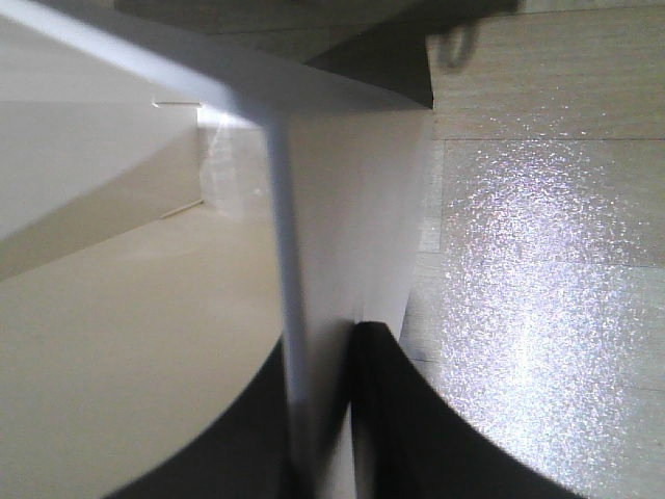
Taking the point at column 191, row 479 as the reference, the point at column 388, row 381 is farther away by 28 mm.
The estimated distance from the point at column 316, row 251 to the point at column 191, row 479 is 38 mm.
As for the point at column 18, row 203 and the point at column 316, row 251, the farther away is the point at column 18, row 203.
